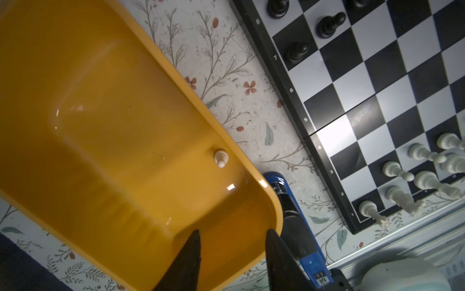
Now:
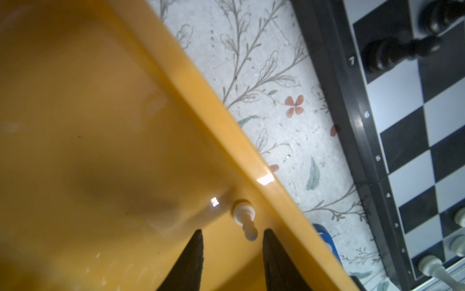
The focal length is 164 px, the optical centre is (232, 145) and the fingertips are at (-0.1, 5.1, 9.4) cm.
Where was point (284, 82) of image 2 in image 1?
[241, 73]
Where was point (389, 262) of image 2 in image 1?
[336, 206]
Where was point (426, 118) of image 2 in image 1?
[337, 91]
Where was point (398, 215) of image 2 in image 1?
[331, 164]
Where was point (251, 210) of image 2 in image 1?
[224, 154]
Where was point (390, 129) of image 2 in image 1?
[311, 99]
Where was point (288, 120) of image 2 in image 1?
[246, 96]
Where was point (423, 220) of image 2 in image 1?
[355, 170]
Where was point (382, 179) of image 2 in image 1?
[312, 135]
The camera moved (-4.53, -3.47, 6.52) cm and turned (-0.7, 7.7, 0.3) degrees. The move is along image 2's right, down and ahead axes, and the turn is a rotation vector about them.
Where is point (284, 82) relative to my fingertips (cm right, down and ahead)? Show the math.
In image 1: (241, 73)
Lens distortion: small
Without the rotation = (241, 73) rotated by (0.7, -7.7, -0.3) degrees = (219, 70)
Shift in x = 219 − 284 = -65 px
Pixels from centre = 219 − 232 = -13 px
Depth = (focal length × move right − pixels from centre × move ahead) / shift = (164 × (-4.53) − (-13) × 6.52) / (-65) = (-742.92 − (-84.76)) / (-65) = -658.16 / (-65) = 10.1 cm
Right of the camera ≈ 3.2 cm
Down from the camera ≈ -3.7 cm
From the fingertips = (right, down, depth) − fingertips = (3.2, -3.7, 10.1) − (-0.1, 5.1, 9.4) = (3.3, -8.8, 0.7) cm
Between the fingers? no
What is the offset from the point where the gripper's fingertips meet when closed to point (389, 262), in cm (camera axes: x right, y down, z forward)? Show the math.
In image 1: (336, 206)
Lens distortion: small
Without the rotation = (336, 206) rotated by (0.7, -7.7, -0.3) degrees = (307, 199)
Shift in x = 307 − 389 = -82 px
Pixels from centre = 307 − 232 = 75 px
Depth = (focal length × move right − pixels from centre × move ahead) / shift = (164 × (-4.53) − 75 × 6.52) / (-82) = (-742.92 − 489) / (-82) = -1231.92 / (-82) = 15.0 cm
Right of the camera ≈ 14.5 cm
Down from the camera ≈ 10.0 cm
From the fingertips = (right, down, depth) − fingertips = (14.5, 10.0, 15.0) − (-0.1, 5.1, 9.4) = (14.6, 4.9, 5.6) cm
Between the fingers? no
